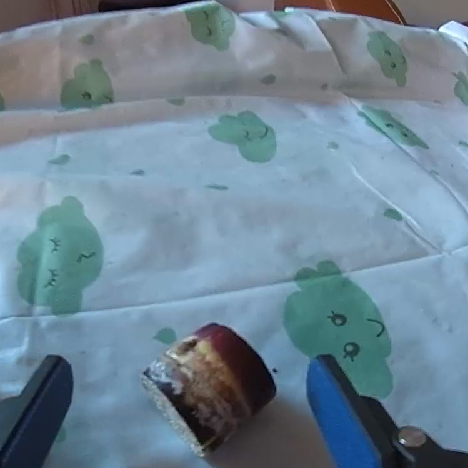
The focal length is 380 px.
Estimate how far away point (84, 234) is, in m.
0.183
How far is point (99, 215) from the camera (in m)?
0.190
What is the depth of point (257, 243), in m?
0.177
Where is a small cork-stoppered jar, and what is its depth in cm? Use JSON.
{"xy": [208, 382], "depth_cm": 10.2}
